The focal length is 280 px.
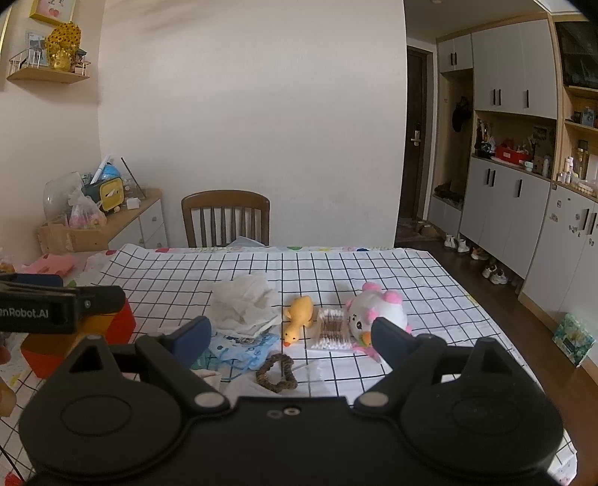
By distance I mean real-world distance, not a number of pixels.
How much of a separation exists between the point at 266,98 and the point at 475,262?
2.31 m

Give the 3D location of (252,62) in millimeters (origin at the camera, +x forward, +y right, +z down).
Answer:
(1085, -188, -915)

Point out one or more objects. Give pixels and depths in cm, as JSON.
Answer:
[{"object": "crumpled white cloth", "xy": [245, 305], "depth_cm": 46.2}, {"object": "brown scrunchie", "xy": [279, 372], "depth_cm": 38.7}, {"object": "yellow duck toy", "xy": [299, 318], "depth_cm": 46.9}, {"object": "red tin", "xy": [123, 322], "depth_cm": 41.8}, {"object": "blue patterned mask", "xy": [243, 348], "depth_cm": 41.1}]

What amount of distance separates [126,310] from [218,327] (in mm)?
175

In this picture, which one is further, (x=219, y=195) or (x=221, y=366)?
(x=219, y=195)

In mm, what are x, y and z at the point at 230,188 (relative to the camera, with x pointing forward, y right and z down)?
(1344, -306, -331)

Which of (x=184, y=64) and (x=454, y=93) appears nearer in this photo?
(x=184, y=64)

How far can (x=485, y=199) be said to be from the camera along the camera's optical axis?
2017mm

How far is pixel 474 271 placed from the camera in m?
2.12

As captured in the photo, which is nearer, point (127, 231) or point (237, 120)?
point (127, 231)

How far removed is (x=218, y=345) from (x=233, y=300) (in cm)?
9.2

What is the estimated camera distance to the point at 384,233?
153.4 cm

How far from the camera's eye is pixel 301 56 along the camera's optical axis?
42.94 inches

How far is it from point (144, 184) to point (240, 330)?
3.890 feet

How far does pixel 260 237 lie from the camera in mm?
1310

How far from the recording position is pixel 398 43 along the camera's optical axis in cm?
106.7

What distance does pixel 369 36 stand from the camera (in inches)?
41.32

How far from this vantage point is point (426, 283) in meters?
0.60
